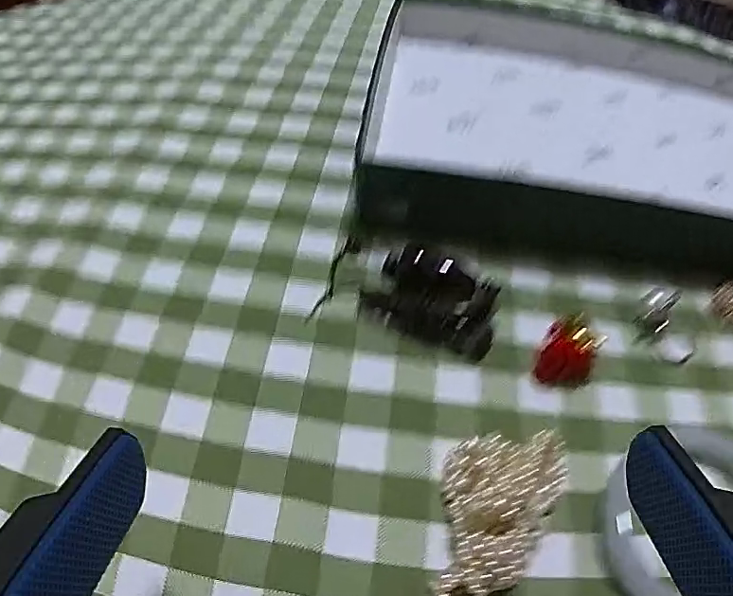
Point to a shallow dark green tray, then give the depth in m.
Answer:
[632, 220], 0.217 m

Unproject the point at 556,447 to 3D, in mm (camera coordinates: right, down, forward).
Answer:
(61, 49, 178)

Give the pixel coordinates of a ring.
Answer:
[663,325]

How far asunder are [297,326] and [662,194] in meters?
0.199

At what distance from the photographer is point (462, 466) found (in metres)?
0.172

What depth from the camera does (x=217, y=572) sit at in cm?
14.6

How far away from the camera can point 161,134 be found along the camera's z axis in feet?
0.939

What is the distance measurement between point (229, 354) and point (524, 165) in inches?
6.78

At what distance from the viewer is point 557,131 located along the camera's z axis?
1.000 feet

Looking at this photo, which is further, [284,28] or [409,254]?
[284,28]

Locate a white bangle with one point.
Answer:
[623, 554]

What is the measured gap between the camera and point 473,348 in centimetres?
20.3

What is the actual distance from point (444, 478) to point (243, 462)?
61mm

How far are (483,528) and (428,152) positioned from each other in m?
0.186

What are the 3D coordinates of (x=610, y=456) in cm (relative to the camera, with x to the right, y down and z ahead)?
(8.0, 5.3, 17.6)

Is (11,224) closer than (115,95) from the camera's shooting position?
Yes

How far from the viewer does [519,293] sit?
8.79 inches

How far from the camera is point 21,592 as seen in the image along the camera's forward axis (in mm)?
64

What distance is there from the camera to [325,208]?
25.1 cm

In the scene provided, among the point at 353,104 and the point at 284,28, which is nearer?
the point at 353,104
